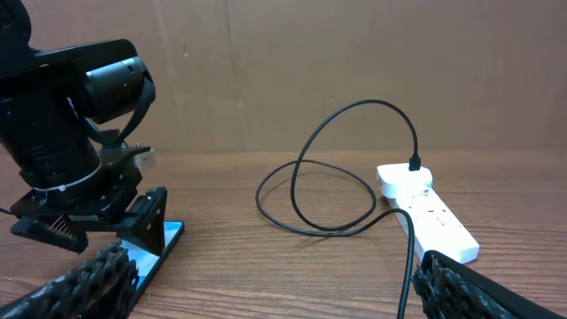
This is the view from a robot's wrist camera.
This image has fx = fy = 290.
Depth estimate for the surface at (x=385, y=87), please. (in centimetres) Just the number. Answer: 55.7
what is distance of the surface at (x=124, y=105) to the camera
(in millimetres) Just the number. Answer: 270
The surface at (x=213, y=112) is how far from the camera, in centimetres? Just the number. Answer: 63.3
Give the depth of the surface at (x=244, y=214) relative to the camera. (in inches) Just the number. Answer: 17.1
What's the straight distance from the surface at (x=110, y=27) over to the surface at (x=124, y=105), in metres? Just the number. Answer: 0.434
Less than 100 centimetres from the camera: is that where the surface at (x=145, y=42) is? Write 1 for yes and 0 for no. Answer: 1
